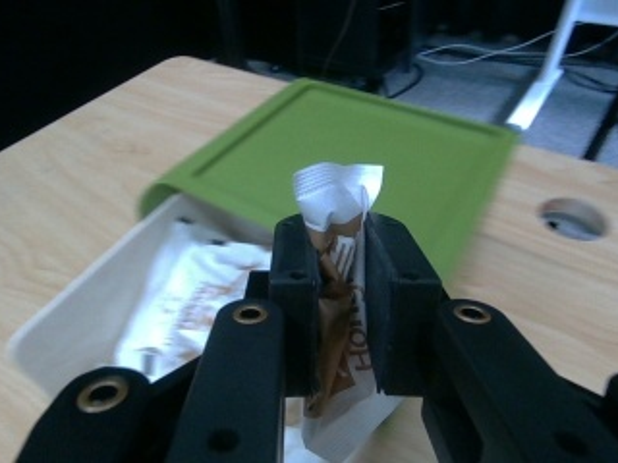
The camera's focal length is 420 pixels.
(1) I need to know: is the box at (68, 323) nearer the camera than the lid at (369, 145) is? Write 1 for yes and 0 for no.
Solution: 1
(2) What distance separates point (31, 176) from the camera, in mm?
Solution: About 428mm.
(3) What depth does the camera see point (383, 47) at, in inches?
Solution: About 62.6in.
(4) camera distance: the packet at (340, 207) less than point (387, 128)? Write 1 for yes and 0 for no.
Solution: 1
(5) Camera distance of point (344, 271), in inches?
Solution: About 3.8in.
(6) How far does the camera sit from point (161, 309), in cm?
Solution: About 20.2cm.
